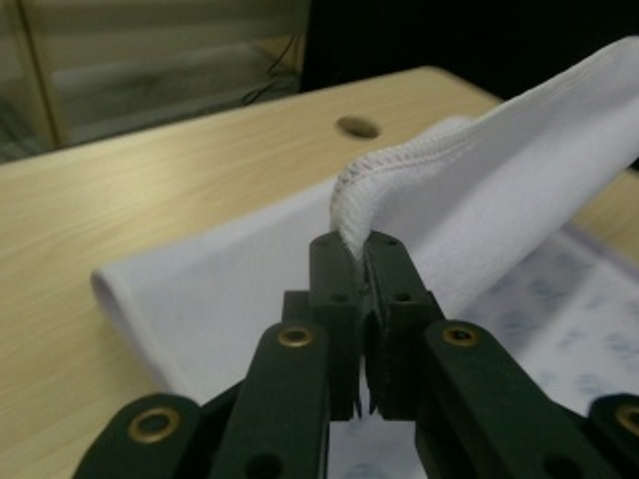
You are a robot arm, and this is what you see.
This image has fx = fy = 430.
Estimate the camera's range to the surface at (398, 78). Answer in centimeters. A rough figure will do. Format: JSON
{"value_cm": 59}
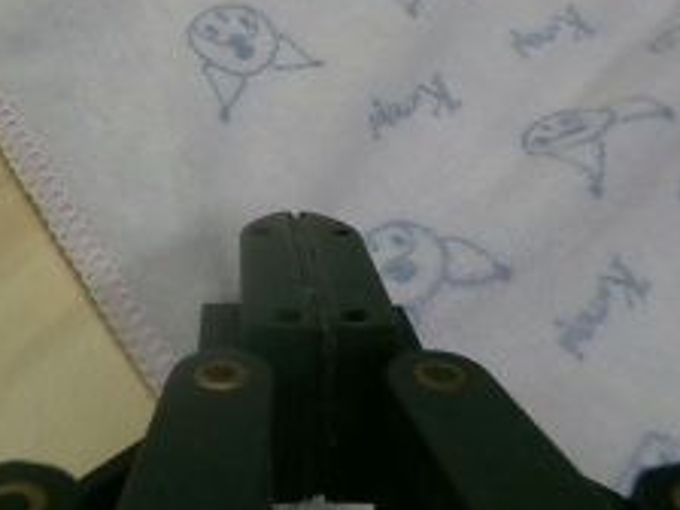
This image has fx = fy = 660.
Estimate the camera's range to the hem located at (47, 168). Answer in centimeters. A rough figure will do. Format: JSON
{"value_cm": 9}
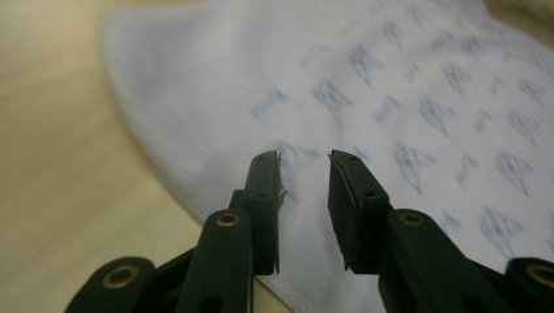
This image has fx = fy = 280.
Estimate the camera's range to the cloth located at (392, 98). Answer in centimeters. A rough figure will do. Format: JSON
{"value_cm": 19}
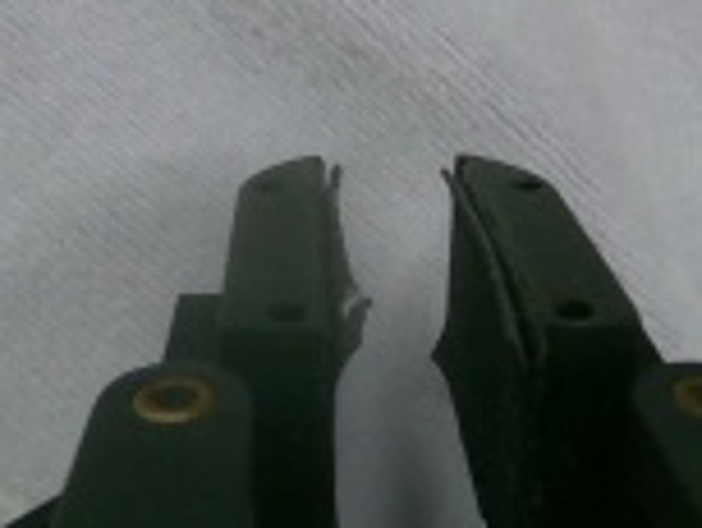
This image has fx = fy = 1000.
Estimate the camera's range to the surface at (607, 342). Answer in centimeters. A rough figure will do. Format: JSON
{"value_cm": 7}
